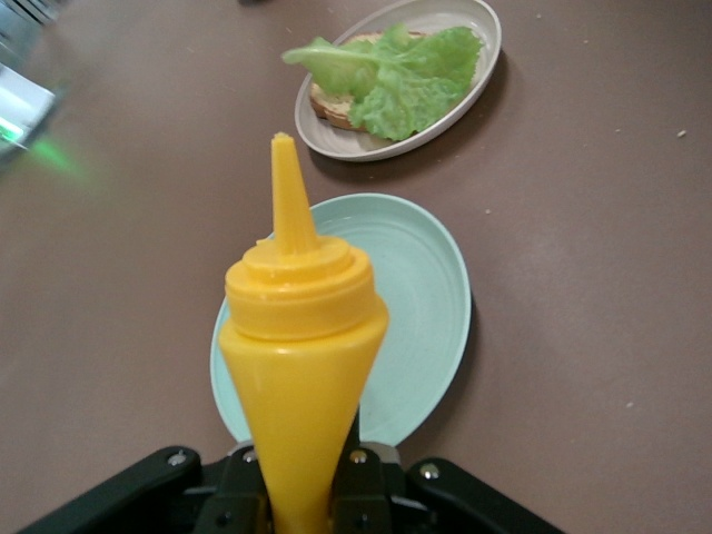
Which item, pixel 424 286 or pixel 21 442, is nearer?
pixel 424 286

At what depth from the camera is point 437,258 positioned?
0.950ft

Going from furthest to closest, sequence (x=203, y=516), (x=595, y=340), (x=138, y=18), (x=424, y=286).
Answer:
(x=138, y=18)
(x=424, y=286)
(x=595, y=340)
(x=203, y=516)

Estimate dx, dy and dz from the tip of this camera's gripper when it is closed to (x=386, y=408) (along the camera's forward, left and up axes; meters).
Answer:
(0.096, -0.028, -0.025)

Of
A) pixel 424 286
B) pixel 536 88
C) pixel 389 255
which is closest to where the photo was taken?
pixel 424 286

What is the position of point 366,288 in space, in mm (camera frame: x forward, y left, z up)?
(106, -2, -5)

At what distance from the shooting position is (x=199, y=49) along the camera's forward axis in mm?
679

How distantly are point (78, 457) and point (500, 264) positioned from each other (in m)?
0.388

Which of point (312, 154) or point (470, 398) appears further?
point (312, 154)

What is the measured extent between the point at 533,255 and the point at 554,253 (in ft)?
0.041

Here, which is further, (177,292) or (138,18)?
(138,18)

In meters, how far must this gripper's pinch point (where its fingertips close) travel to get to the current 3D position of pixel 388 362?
0.118

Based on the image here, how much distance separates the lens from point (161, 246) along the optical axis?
467mm

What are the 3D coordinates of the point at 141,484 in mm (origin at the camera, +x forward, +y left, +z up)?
(101, 51, -51)

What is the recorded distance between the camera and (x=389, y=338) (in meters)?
0.287

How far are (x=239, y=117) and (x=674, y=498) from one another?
52.3 centimetres

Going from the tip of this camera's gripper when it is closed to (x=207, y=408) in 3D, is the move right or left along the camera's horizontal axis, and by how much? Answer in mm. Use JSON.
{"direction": "left", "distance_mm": 107}

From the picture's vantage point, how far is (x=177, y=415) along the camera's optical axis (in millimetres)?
344

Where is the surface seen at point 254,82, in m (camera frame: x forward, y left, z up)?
(0.546, 0.133, 0.237)

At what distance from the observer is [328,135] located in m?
0.416

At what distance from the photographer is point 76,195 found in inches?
24.63

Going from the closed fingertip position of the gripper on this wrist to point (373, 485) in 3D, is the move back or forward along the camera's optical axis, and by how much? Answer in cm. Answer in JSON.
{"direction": "back", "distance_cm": 5.9}

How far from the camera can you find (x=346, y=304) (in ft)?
0.338

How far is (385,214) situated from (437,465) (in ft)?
0.753

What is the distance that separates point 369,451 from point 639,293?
0.196 m

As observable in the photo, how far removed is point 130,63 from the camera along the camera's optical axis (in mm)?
793

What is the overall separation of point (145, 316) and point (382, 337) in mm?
382
